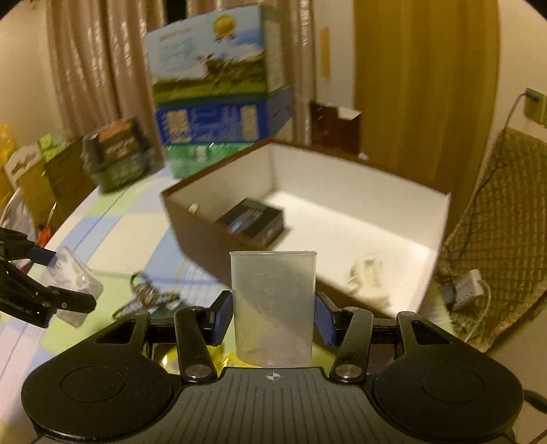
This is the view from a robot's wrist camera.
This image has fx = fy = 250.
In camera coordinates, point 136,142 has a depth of 59.6cm.
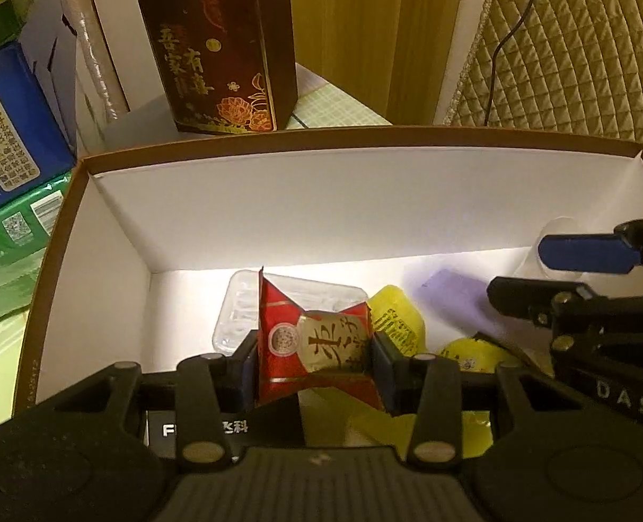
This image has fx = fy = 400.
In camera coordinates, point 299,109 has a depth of 37.3cm.
